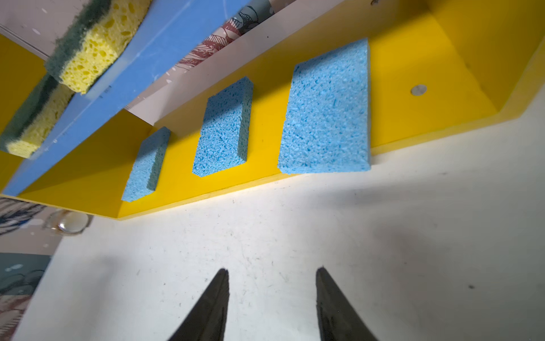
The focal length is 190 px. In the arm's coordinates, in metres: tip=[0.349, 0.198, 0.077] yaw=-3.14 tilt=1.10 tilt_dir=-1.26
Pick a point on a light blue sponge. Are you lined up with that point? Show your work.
Light blue sponge: pixel (142, 180)
Going straight down, the gripper lands at: (315, 282)
Gap right in the picture ≈ -0.263 m
Gap up in the picture ≈ 0.140 m
Picture right, in the arm's axes = (cos(yaw), sin(yaw)) = (cos(-3.14), sin(-3.14)) = (-1.000, -0.002)
Picture up, in the arm's axes = (-sin(yaw), cos(yaw)) = (0.002, -1.000)
Move = gap right × picture right + gap up × picture up = -0.263 × (-1.000, -0.002) + 0.140 × (0.002, -1.000) = (0.263, -0.139) m
Target = tip + move = (0.349, 0.198) + (0.263, -0.139) = (0.612, 0.059) m
Distance to move = √(0.263² + (-0.139)²) = 0.297 m
Lined up (within 0.02 m)? 0.297 ≥ 0.02, so no
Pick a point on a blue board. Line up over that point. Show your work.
Blue board: pixel (178, 23)
Going straight down, the gripper lands at: (315, 282)
Gap right in the picture ≈ 0.005 m (measured in the arm's xy plane; from this camera angle, the point appears left of the landing spot)
Gap up in the picture ≈ 0.080 m
Picture right, in the arm's axes = (cos(yaw), sin(yaw)) = (cos(-3.14), sin(-3.14)) = (-1.000, -0.002)
Picture up, in the arm's axes = (-sin(yaw), cos(yaw)) = (0.002, -1.000)
Move = gap right × picture right + gap up × picture up = 0.005 × (-1.000, -0.002) + 0.080 × (0.002, -1.000) = (-0.005, -0.080) m
Target = tip + move = (0.349, 0.198) + (-0.005, -0.080) = (0.344, 0.118) m
Distance to move = √((-0.005)² + (-0.080)²) = 0.080 m
Lined up before the move (within 0.02 m)? 0.080 ≥ 0.02, so no
